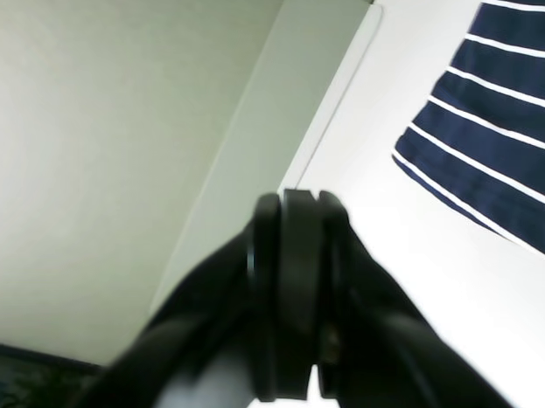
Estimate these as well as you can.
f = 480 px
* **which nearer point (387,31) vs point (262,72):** Point (387,31).
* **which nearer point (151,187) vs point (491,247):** Point (491,247).
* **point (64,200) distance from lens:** 0.661 meters.
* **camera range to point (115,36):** 0.600 meters.
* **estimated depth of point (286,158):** 0.673 meters.
